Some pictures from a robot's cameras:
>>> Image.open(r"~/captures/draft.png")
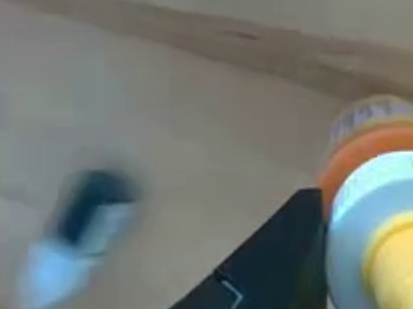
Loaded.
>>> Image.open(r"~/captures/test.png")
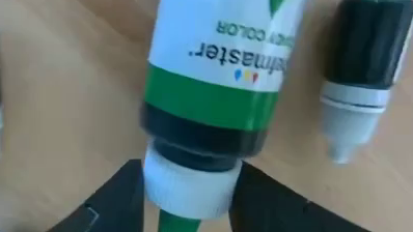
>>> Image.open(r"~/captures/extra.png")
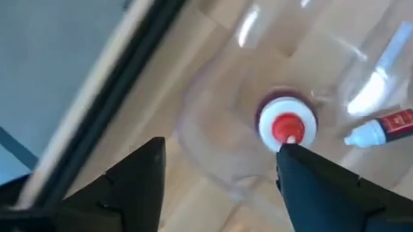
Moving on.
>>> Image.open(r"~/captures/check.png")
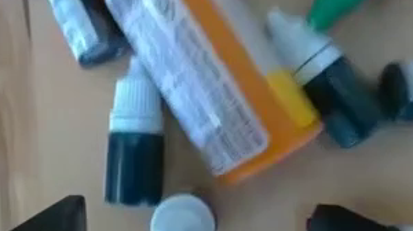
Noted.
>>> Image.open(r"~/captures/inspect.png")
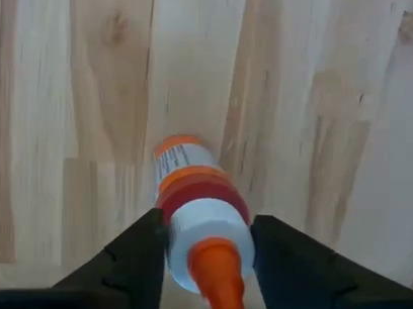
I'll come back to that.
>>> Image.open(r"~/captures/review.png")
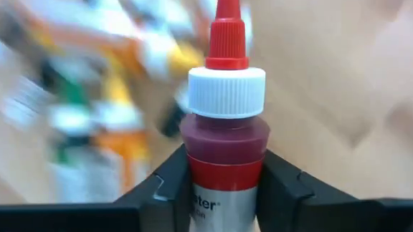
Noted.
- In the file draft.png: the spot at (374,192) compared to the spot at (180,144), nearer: spot at (374,192)
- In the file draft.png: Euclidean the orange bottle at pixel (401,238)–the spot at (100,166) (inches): 6.2
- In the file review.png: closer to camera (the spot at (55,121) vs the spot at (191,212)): spot at (191,212)
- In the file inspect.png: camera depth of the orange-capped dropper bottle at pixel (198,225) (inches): 3.6
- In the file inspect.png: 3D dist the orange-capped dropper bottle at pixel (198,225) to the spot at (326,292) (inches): 1.5
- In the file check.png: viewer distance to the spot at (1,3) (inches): 6.9
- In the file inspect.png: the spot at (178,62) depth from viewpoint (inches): 7.0
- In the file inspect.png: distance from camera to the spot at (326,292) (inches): 2.6
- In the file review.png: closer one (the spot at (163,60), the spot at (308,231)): spot at (308,231)
